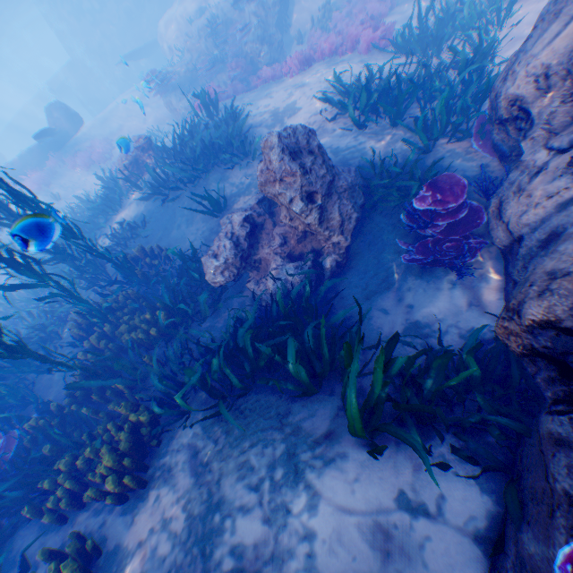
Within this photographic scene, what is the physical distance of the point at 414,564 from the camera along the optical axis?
8.00 feet

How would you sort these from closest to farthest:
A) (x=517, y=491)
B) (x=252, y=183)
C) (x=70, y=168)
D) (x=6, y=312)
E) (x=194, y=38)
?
(x=517, y=491)
(x=252, y=183)
(x=6, y=312)
(x=194, y=38)
(x=70, y=168)

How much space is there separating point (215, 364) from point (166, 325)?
2.46 m

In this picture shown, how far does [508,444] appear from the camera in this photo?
318 cm

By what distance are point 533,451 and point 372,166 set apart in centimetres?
521

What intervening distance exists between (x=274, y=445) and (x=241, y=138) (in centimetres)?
890

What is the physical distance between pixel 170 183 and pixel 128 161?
9.01ft

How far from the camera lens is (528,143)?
4082 mm

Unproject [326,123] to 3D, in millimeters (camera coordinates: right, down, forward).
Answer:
(1144, -4692, 8227)

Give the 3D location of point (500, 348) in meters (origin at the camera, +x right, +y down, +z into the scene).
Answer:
(2.90, 0.84, 3.87)

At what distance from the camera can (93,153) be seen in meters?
17.3

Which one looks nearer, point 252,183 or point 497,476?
point 497,476

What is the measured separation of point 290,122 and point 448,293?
7485 millimetres

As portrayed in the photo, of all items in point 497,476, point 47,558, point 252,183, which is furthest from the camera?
point 252,183

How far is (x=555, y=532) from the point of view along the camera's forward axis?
1.82 metres

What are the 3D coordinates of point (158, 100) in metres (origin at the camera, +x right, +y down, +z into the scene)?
(-8.56, -12.46, 19.22)

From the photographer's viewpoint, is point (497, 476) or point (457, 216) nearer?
point (497, 476)

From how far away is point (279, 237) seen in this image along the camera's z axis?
246 inches

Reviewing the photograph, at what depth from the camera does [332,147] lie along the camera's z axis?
24.4 feet

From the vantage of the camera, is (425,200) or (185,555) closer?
(185,555)

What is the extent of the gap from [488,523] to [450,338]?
2.38 m

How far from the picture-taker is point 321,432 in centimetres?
349

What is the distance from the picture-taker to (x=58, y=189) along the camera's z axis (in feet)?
55.5
